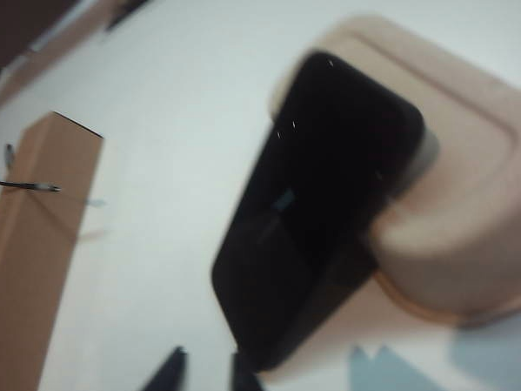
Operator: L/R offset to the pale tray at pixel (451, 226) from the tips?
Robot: 3 inches right.
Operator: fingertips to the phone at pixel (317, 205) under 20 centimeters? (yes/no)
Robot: Yes.
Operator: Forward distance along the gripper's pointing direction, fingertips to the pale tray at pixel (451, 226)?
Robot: 2 inches.
